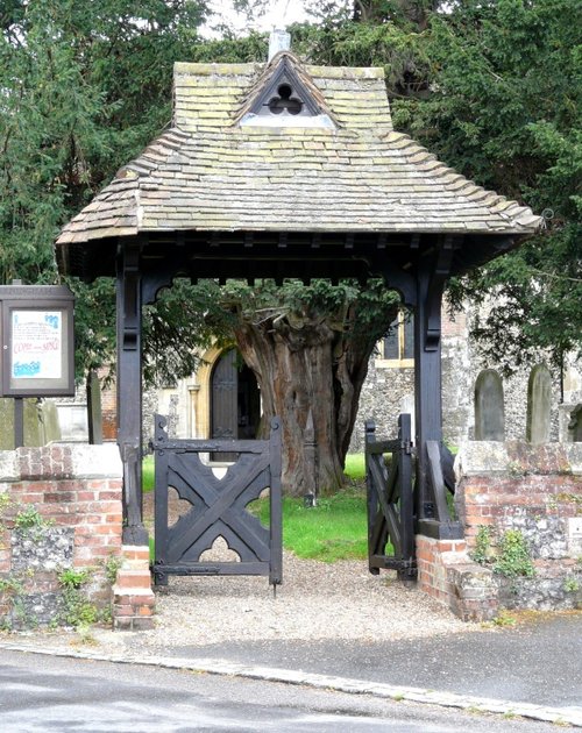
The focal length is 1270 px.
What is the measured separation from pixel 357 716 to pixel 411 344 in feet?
111

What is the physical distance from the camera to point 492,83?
53.7ft

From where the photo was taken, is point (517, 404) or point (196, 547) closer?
point (196, 547)

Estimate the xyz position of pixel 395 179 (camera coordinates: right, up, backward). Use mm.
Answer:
(902, 1617, -10961)

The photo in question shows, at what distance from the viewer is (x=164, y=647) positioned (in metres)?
8.45

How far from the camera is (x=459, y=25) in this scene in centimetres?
1858

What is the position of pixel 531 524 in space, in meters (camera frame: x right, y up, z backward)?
(1.91, -1.25, -10.04)

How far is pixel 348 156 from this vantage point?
11258 millimetres

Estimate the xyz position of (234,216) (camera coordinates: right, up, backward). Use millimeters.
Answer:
(-449, 1190, -10078)

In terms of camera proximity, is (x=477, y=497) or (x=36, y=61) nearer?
(x=477, y=497)

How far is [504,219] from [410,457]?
2.19 metres

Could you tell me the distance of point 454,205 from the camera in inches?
415

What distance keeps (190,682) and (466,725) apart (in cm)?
177

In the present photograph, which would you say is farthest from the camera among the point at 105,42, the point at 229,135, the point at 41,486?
the point at 105,42

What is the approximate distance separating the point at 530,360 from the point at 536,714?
13807mm

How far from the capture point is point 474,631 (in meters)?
9.02

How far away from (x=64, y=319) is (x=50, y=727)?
493cm

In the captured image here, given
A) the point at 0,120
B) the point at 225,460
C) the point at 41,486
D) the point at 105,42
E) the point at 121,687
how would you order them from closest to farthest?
1. the point at 121,687
2. the point at 41,486
3. the point at 0,120
4. the point at 105,42
5. the point at 225,460

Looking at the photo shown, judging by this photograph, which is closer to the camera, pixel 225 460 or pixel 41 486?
pixel 41 486

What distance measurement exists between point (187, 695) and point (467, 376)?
3416 centimetres

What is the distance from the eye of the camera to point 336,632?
8977mm

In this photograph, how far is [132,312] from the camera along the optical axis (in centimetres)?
1044

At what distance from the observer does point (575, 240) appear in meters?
15.7
